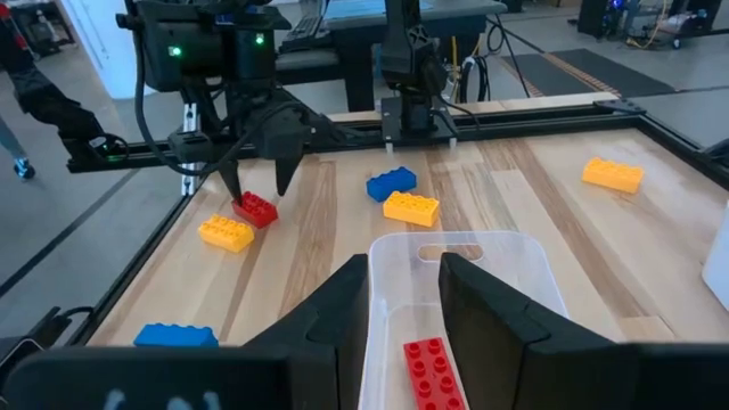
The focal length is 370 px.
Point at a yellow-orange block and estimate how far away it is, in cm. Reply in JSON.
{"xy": [411, 208], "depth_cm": 45.8}
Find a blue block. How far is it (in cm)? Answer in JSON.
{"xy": [399, 180], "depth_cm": 51.6}
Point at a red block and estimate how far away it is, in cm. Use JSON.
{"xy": [436, 392], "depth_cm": 26.5}
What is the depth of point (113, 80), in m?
3.70
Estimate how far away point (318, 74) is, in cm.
99.0
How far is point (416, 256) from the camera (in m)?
0.34
